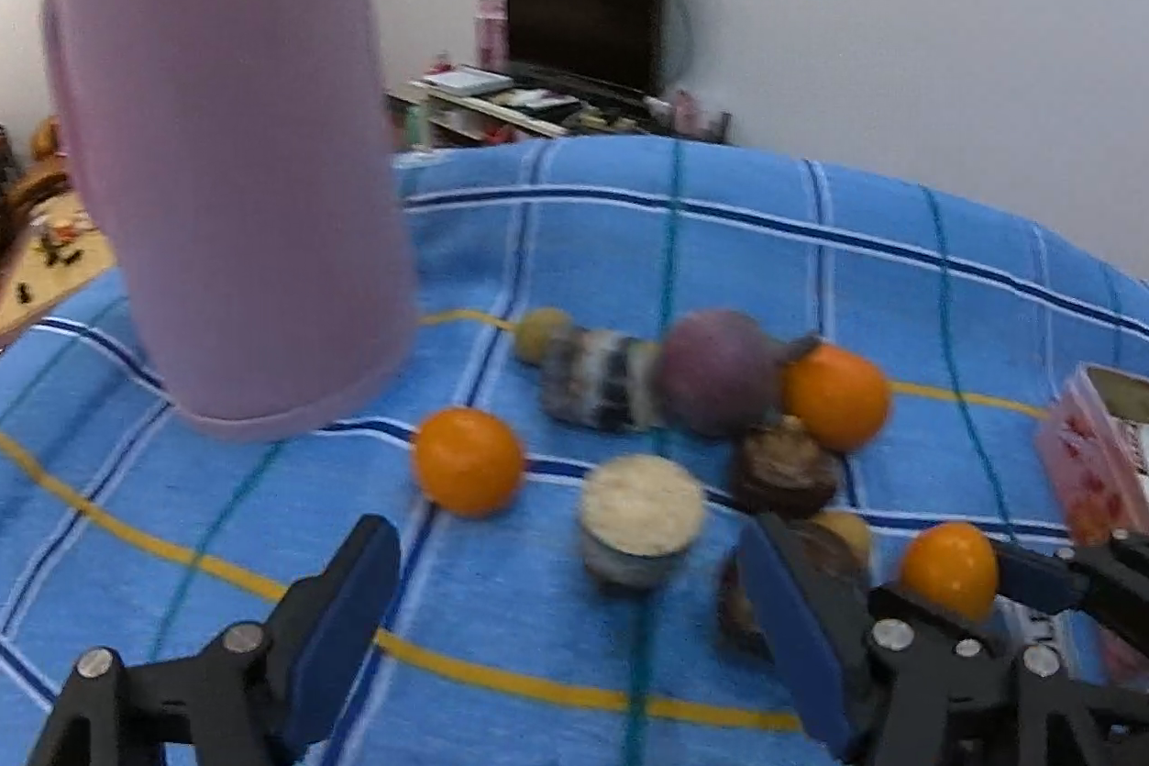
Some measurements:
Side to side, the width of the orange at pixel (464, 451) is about 0.039m.
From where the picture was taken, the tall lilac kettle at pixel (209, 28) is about 0.124m away.
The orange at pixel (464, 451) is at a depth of 0.183m.
